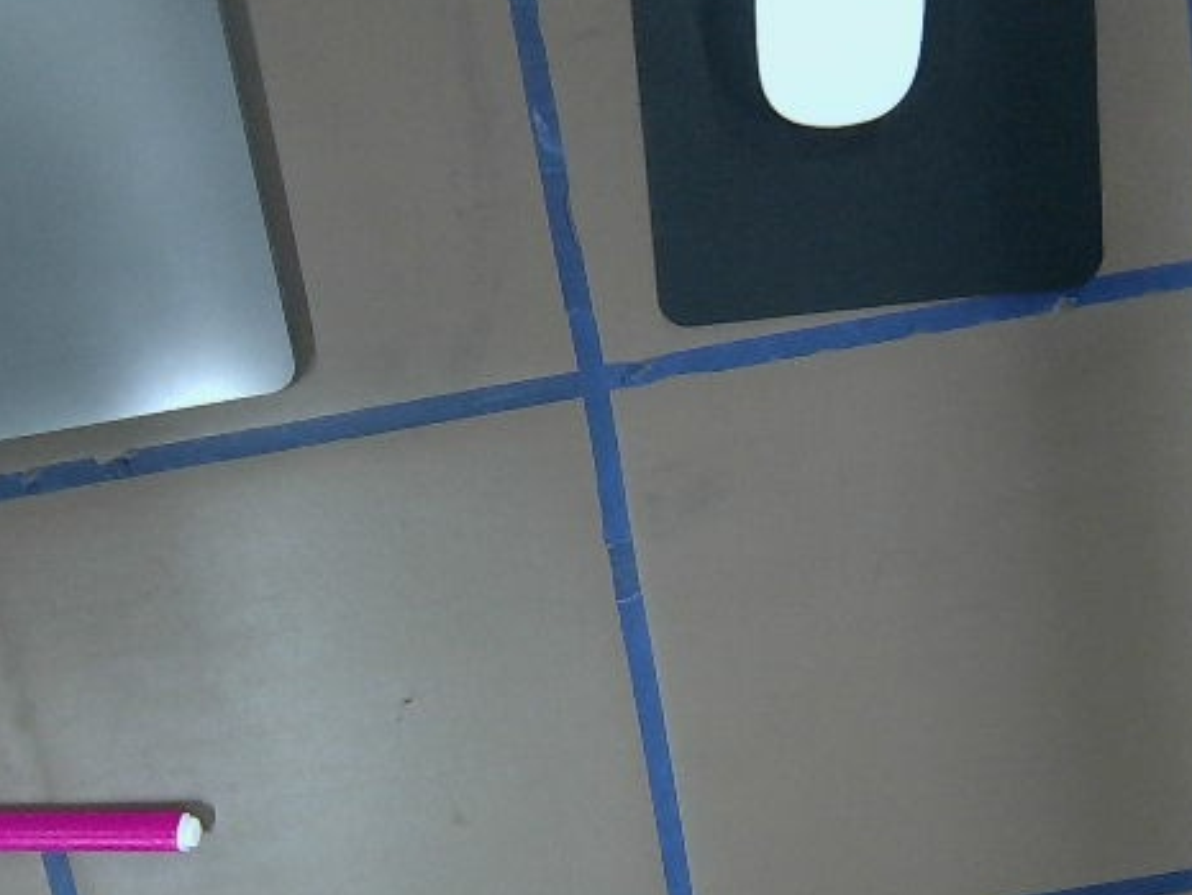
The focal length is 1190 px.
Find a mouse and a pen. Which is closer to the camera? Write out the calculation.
Mouse: at (836, 29), depth ~ 41.2 cm
Pen: at (29, 832), depth ~ 46.7 cm
Compare the depths: 41.2 < 46.7
Closer to the camera: mouse
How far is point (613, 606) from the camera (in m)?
0.46
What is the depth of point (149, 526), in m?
0.46
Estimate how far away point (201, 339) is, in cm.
43.4
